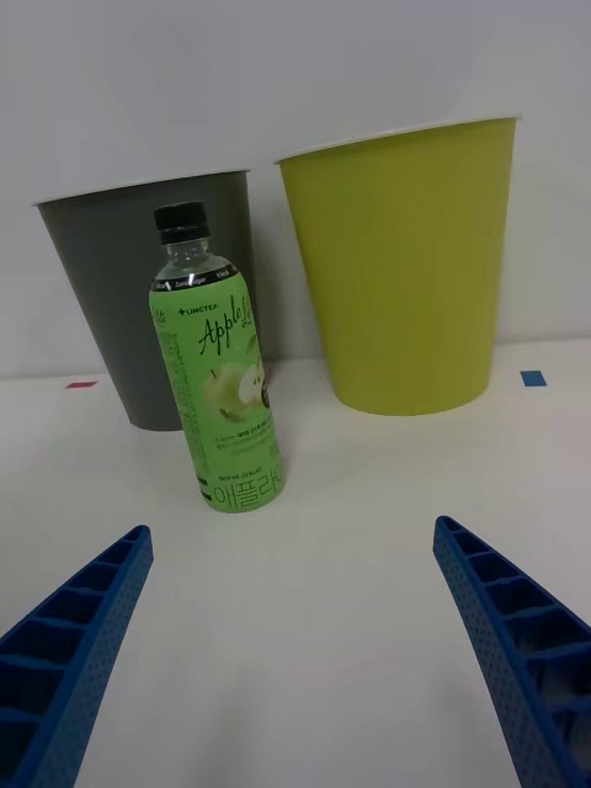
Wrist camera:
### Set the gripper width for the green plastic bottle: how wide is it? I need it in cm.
About 6.2 cm.

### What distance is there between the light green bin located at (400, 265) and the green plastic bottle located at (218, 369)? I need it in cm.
About 17.5 cm.

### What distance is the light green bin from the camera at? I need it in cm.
About 37.8 cm.

